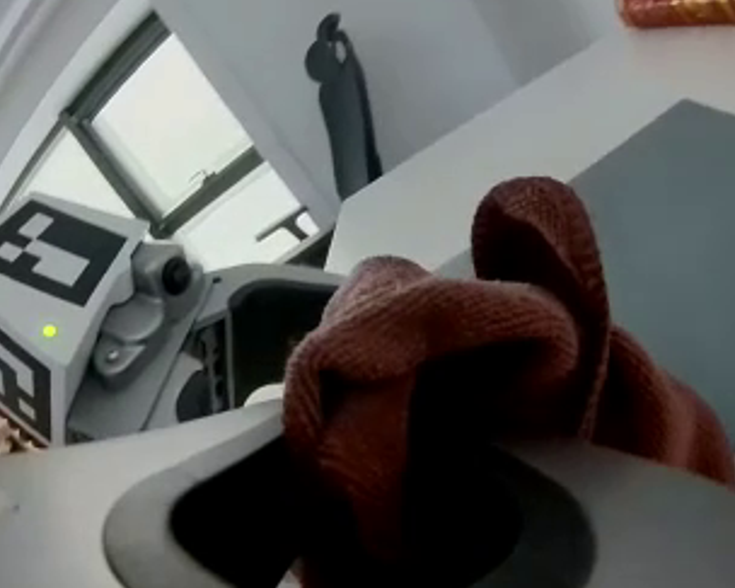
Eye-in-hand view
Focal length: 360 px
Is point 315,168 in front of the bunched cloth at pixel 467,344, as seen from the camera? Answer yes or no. No.
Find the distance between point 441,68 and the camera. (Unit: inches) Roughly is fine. That's 50 inches.
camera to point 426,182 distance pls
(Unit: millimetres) Maybe 370 millimetres.
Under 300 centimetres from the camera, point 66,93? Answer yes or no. Yes.
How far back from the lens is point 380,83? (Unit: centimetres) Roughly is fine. The depth is 130 centimetres.
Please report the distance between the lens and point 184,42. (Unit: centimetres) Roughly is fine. 120 centimetres, roughly.
